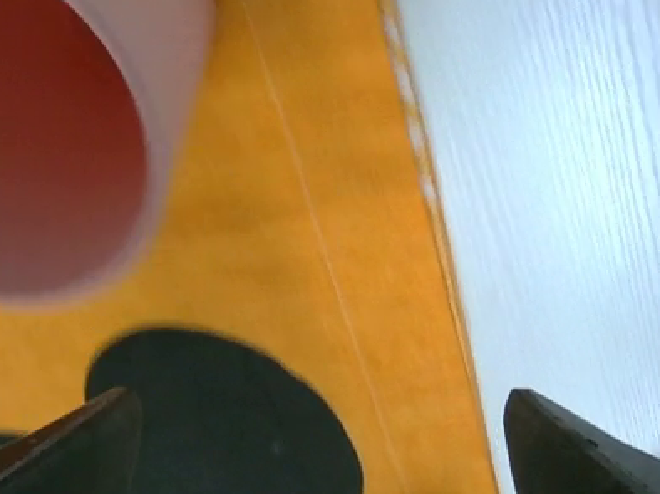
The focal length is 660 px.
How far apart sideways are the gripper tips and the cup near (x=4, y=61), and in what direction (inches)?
4.0 in to the left
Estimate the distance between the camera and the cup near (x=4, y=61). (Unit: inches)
approx. 8.1 in
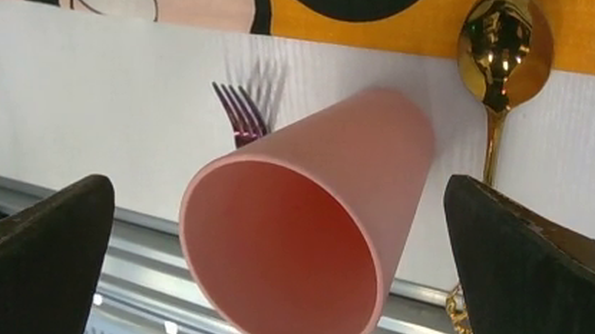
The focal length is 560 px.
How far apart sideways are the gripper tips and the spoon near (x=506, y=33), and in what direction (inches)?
3.7 in to the right
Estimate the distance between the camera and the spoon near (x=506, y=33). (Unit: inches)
approx. 9.3 in
